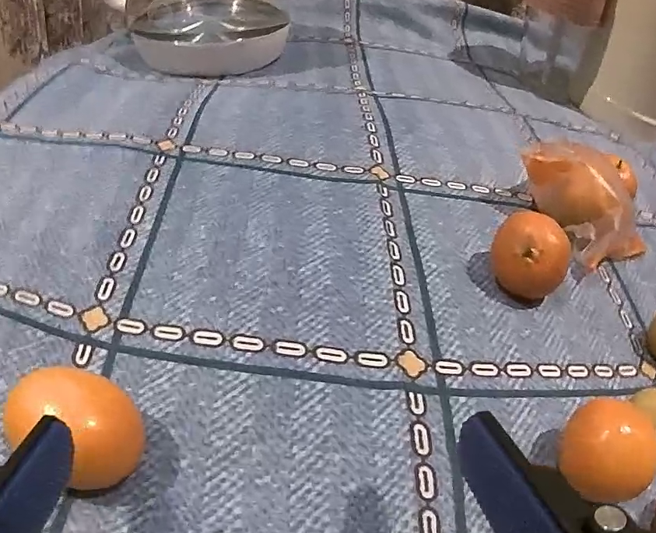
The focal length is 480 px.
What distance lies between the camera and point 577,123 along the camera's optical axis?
15.62 inches

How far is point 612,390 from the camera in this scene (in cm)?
18.4

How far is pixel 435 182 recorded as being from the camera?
0.28m

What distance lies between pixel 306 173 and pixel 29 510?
0.739 ft

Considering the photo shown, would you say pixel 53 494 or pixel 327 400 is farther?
pixel 327 400

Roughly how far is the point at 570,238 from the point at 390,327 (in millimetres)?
130

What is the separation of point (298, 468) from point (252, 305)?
72 millimetres

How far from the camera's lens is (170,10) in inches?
15.50

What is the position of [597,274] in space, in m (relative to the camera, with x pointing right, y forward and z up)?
(0.154, 0.242, -0.003)

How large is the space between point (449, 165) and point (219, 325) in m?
0.19

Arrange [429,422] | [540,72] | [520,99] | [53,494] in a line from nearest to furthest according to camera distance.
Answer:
[53,494] < [429,422] < [520,99] < [540,72]

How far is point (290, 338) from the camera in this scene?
0.604 feet

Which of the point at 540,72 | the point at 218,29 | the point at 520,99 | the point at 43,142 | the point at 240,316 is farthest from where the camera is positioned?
the point at 540,72

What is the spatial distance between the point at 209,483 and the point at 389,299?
108 mm

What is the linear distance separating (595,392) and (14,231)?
27.9 centimetres

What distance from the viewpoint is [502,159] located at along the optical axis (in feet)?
1.03

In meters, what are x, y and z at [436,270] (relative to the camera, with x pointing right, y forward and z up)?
(0.052, 0.226, -0.002)

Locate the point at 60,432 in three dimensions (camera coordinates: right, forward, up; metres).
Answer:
(-0.061, 0.093, -0.038)

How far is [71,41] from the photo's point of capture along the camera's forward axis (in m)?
0.50

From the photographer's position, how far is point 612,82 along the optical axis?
0.40m

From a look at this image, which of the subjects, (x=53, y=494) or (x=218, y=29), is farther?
(x=218, y=29)

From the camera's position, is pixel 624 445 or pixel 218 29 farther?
pixel 218 29

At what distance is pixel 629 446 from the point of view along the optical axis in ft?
0.43
